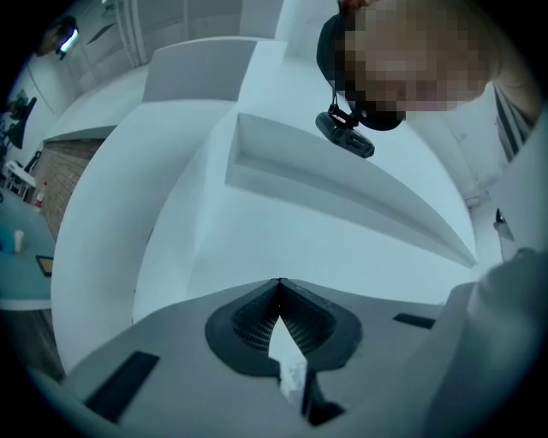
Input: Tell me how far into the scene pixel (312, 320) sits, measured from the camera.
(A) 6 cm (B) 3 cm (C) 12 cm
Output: (A) 6 cm
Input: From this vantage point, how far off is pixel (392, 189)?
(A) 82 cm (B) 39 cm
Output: (B) 39 cm
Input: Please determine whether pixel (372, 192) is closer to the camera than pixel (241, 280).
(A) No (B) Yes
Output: (A) No
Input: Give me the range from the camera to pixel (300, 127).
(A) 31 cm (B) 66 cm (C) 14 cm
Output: (A) 31 cm
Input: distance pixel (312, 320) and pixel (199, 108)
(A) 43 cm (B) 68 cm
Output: (A) 43 cm
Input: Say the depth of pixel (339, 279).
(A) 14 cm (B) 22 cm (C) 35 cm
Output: (C) 35 cm
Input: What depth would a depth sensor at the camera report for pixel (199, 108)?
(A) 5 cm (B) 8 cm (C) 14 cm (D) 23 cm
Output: (D) 23 cm
